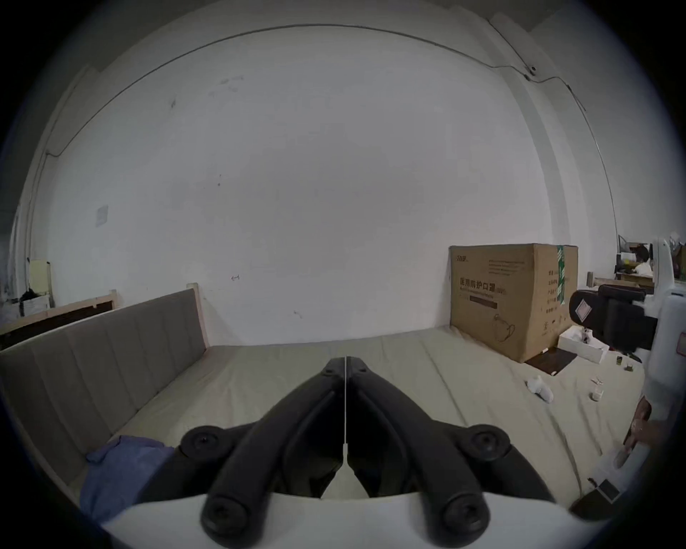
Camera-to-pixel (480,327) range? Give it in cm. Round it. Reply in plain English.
Estimated at 88 centimeters.
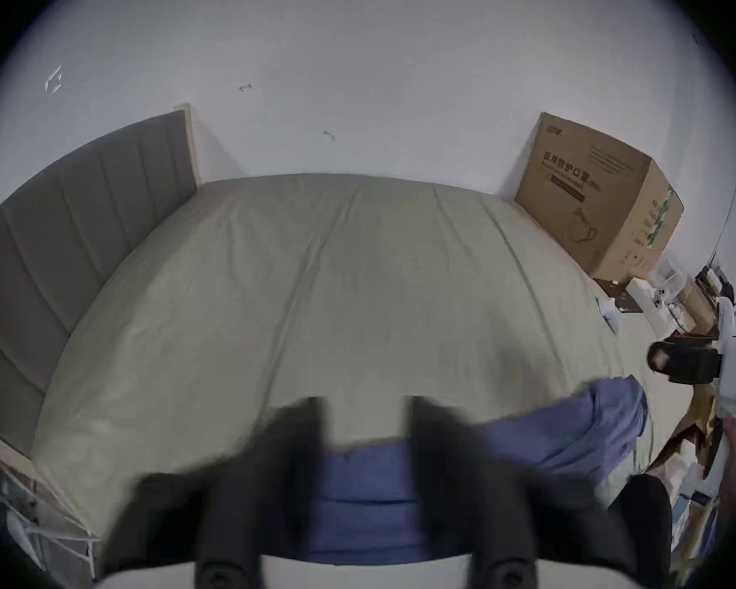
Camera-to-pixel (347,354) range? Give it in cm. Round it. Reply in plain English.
Estimated at 33 centimeters.
